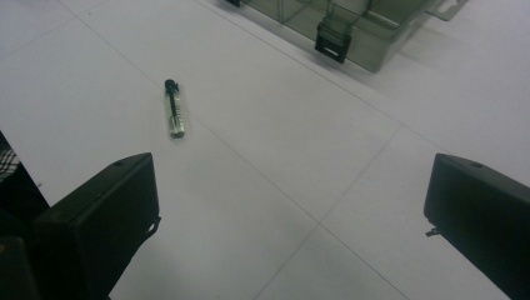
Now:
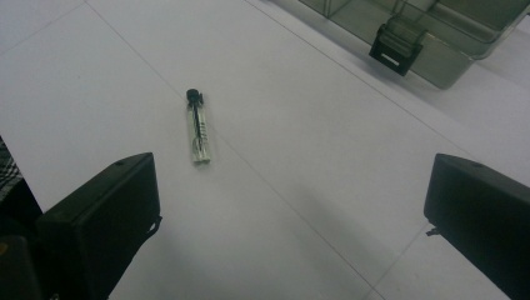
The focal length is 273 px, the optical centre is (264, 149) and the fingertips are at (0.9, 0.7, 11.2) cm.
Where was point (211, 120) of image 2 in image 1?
[186, 104]
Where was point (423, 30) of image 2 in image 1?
[348, 23]
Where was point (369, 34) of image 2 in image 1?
[314, 33]
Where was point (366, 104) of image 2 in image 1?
[314, 86]
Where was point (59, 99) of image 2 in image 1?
[53, 95]
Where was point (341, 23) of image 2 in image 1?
[294, 27]
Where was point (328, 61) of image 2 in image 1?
[283, 56]
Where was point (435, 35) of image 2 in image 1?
[358, 27]
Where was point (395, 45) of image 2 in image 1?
[331, 38]
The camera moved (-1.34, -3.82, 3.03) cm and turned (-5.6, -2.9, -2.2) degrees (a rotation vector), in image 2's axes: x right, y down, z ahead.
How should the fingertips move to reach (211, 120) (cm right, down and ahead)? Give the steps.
In image 1: (186, 104)
Lens distortion: small
Without the rotation = (186, 104) rotated by (5.6, 2.9, 2.2) degrees = (202, 74)
Disparity in y = 74 - 120 = -46 px
Pixels from centre = 74 - 149 = -75 px
Depth = (focal length * move down - pixels from centre * move ahead) / disparity = (273 * (-3.82) - (-75) * 3.03) / (-46) = (-1042.86 - (-227.25)) / (-46) = -815.61 / (-46) = 17.7 cm
Right of the camera = (x - centre x) * depth / focal length = (211 - 264) * 17.7 / 273 = -3.4 cm
Down from the camera = (y - centre y) * depth / focal length = (120 - 149) * 17.7 / 273 = -1.9 cm
Offset = (right, down, depth) - fingertips = (-3.4, -1.9, 17.7) - (0.9, 0.7, 11.2) = (-4.3, -2.6, 6.5) cm
Would closing now pinch that exact spot? no
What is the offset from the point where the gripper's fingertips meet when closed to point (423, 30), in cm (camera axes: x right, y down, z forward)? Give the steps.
In image 1: (348, 23)
Lens distortion: small
Without the rotation = (348, 23) rotated by (5.6, 2.9, 2.2) degrees = (374, -10)
Disparity in x = 374 - 423 = -49 px
Pixels from centre = 374 - 264 = 110 px
Depth = (focal length * move right - pixels from centre * move ahead) / disparity = (273 * (-1.34) - 110 * 3.03) / (-49) = (-365.82 - 333.3) / (-49) = -699.12 / (-49) = 14.3 cm
Right of the camera = (x - centre x) * depth / focal length = (423 - 264) * 14.3 / 273 = 8.3 cm
Down from the camera = (y - centre y) * depth / focal length = (30 - 149) * 14.3 / 273 = -6.2 cm
Offset = (right, down, depth) - fingertips = (8.3, -6.2, 14.3) - (0.9, 0.7, 11.2) = (7.4, -6.9, 3.1) cm
Would closing now pinch that exact spot? no
